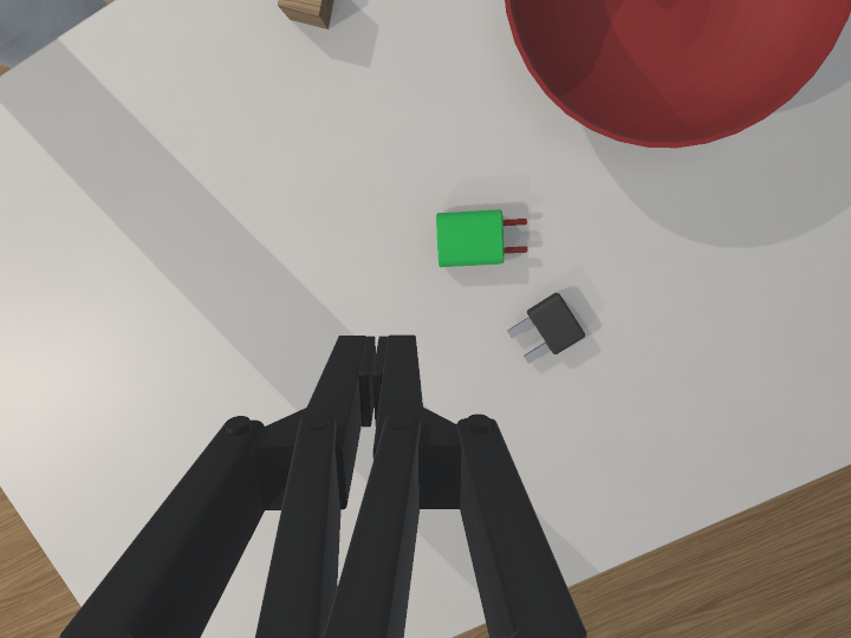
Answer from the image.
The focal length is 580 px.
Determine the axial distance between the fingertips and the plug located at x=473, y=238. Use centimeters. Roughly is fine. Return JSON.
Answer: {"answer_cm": 24}
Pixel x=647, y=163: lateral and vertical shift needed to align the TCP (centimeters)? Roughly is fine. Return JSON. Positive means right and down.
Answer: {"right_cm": 17, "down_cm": -1}
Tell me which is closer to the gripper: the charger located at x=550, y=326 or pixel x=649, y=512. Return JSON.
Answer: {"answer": "charger located at x=550, y=326"}
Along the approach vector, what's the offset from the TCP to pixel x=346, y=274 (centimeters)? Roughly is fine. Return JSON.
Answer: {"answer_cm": 26}
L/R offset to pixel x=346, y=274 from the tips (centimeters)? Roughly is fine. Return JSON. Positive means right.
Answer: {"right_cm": -4}
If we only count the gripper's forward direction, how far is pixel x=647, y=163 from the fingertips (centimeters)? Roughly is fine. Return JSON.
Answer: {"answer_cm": 26}
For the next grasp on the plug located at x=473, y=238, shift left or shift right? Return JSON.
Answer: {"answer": "right"}
